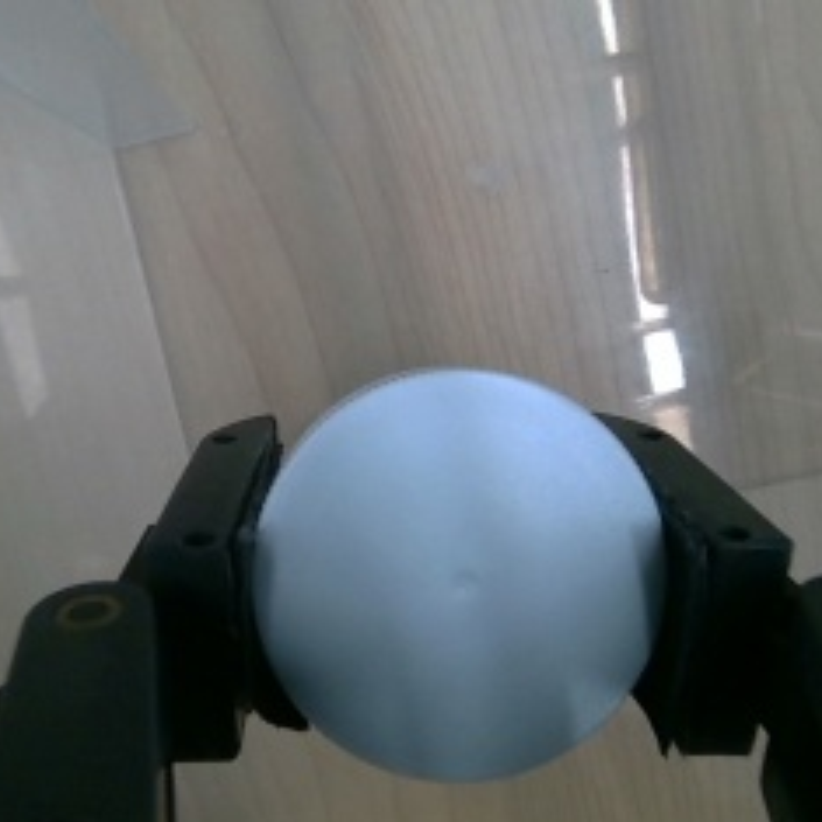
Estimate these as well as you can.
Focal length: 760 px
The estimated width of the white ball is 0.042 m.
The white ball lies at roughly 0.077 m from the camera.
